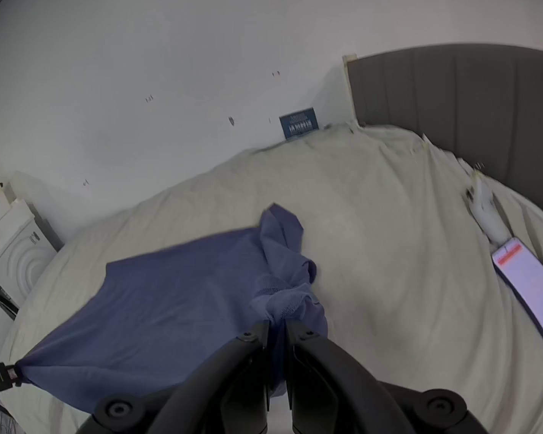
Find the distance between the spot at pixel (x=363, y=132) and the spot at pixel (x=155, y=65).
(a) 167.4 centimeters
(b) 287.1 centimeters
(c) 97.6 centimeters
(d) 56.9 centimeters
c
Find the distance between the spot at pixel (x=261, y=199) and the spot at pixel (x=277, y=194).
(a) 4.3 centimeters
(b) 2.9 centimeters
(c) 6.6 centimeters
a
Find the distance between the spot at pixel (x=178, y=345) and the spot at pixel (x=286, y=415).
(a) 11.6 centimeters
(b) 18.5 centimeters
b
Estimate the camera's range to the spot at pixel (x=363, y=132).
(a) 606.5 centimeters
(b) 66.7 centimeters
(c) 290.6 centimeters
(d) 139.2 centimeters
b
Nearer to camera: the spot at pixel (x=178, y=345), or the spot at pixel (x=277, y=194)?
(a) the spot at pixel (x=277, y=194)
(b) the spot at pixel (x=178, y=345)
b
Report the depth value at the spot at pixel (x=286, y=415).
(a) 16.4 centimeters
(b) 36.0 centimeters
a
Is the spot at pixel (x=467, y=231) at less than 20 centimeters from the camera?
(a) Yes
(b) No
b
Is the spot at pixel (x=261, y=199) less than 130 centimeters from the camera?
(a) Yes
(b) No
a
